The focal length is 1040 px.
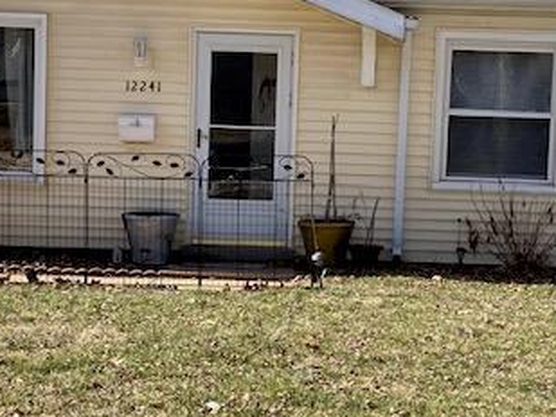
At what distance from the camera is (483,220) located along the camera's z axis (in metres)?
10.0

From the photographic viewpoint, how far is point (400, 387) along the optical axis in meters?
5.75

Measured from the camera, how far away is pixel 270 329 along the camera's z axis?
704cm

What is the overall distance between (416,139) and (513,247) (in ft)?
4.53

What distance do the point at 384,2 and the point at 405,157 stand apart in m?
1.48

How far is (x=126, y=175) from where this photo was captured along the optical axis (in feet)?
33.1

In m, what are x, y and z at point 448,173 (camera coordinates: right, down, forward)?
(1.67, -0.34, 10.09)

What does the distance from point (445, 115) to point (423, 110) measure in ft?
0.72

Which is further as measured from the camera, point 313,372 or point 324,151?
point 324,151

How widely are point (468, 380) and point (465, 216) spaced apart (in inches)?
167

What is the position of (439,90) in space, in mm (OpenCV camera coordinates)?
(1550, -1128, 9891)

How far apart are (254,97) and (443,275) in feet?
8.22

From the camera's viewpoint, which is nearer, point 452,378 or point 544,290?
point 452,378

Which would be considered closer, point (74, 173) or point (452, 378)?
point (452, 378)

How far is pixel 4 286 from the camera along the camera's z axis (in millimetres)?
8448

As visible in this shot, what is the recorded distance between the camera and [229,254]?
10126 millimetres

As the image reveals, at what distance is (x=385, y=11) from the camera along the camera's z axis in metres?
9.17

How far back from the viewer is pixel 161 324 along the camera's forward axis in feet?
23.5

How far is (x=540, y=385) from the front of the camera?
5855 millimetres

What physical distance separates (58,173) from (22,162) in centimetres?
38

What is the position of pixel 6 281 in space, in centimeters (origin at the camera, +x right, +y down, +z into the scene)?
(-222, 59, 864)
